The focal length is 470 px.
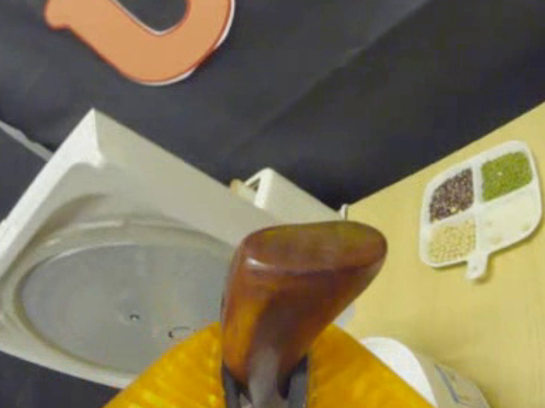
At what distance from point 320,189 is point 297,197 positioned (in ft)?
0.623

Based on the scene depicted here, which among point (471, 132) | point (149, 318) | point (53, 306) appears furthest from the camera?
point (471, 132)

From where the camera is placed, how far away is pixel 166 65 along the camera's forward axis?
0.702 metres

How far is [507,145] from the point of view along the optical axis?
0.532m

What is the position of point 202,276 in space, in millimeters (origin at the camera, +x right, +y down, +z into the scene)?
(-39, 48, 257)

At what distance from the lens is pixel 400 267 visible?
575 mm

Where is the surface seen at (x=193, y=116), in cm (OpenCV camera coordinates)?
(-13.4, -16.7, 75.7)

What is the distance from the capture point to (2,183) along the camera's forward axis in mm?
822

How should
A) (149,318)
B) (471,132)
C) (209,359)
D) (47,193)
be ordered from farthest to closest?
1. (471,132)
2. (149,318)
3. (47,193)
4. (209,359)

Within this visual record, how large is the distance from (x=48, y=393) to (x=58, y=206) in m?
1.074

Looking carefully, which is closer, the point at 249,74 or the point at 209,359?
the point at 209,359

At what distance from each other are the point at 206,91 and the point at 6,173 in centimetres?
46.4

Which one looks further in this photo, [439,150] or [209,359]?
[439,150]

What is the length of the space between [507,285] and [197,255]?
343 millimetres

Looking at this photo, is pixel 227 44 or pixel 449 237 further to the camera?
pixel 227 44

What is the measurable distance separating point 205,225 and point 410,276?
40.5 centimetres

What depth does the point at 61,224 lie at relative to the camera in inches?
7.92

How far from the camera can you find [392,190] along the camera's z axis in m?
0.697

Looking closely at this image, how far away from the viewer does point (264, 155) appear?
78.5cm

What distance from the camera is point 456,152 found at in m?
0.636

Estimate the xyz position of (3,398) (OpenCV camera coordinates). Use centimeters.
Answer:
(-64.4, 58.2, 89.3)

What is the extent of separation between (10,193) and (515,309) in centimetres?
90.1

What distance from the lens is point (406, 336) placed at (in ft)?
1.617
